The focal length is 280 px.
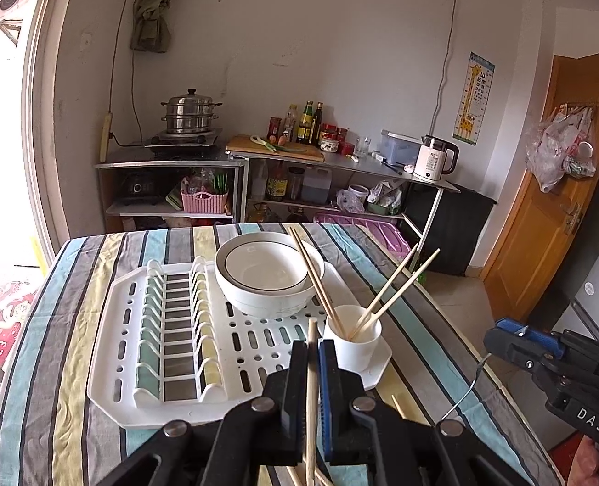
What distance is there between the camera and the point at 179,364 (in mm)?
299

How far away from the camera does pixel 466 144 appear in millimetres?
1685

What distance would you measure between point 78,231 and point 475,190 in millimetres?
2524

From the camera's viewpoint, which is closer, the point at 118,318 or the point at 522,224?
the point at 118,318

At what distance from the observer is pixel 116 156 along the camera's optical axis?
1119 mm

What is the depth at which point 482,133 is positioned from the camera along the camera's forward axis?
1.639m

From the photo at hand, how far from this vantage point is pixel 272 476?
0.205 m

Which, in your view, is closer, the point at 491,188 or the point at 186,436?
the point at 186,436

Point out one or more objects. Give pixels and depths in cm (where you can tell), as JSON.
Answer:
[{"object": "kettle", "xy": [435, 159], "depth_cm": 126.3}, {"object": "single wooden chopstick", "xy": [311, 400]}, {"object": "white cup", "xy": [354, 345], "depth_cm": 29.2}, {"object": "white drying rack", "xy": [168, 327], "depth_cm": 34.7}]

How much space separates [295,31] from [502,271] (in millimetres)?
2082

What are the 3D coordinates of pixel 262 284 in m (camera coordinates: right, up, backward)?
(-0.053, -0.059, -0.396)

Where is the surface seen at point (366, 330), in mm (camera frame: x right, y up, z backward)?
(83, -107, -329)

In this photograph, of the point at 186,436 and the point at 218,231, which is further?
the point at 218,231

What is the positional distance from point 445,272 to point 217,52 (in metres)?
2.151

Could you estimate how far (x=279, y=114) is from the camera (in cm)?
150.3

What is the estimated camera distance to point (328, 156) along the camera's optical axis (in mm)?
1367

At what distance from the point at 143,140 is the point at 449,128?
76.87 inches

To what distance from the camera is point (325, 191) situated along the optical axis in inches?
63.54
